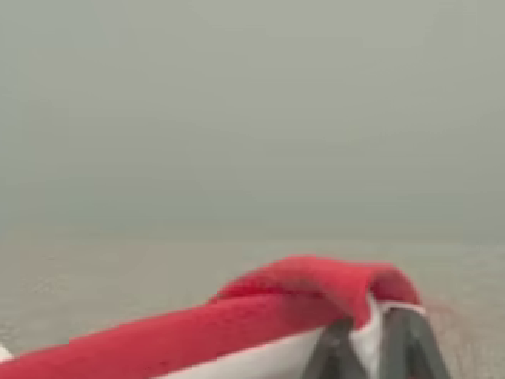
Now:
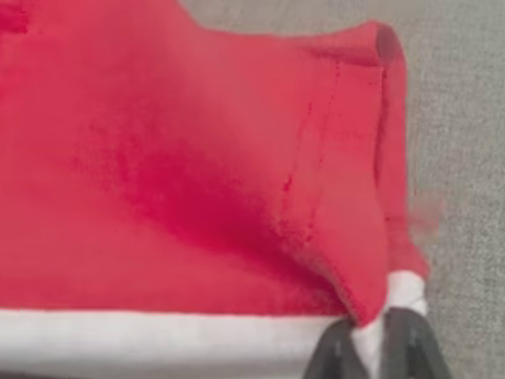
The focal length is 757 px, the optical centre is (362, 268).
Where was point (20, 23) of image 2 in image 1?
out of view
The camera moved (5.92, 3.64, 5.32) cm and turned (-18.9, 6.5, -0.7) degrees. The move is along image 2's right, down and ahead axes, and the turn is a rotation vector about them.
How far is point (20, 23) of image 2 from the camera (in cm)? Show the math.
In image 1: out of view, so can't triangulate
Depth: about 20.2 cm
